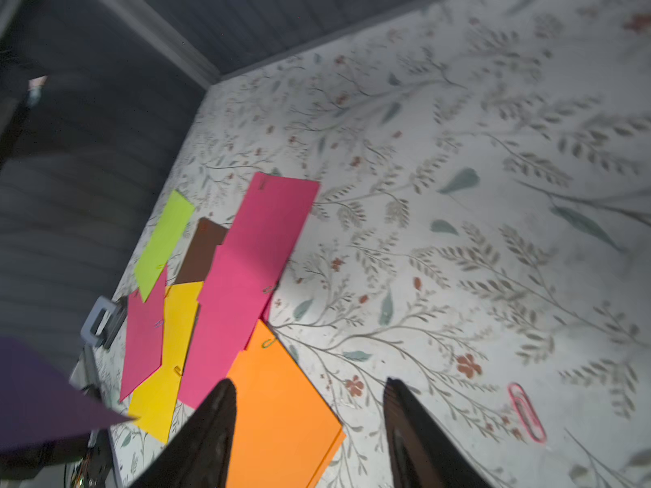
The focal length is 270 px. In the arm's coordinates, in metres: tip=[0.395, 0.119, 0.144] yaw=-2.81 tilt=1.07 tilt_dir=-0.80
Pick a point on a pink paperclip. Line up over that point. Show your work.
Pink paperclip: at (527, 412)
Where the gripper would land: (433, 391)
Offset right in the image ≈ 0.052 m
Offset up in the image ≈ -0.008 m
Image right, in the arm's axes = (cos(yaw), sin(yaw)) = (cos(-2.81), sin(-2.81)) = (-0.946, -0.326)
Image up, in the arm's axes = (-sin(yaw), cos(yaw)) = (0.326, -0.946)
Move = offset right · image right + offset up · image up = 0.052 · (-0.946, -0.326) + (-0.008) · (0.326, -0.946) = (-0.052, -0.009) m
Target = tip + move = (0.395, 0.119) + (-0.052, -0.009) = (0.343, 0.110) m
Distance to move = √((-0.052)² + (-0.009)²) = 0.053 m
Lined up to begin with (within 0.02 m)? 0.053 ≥ 0.02, so no
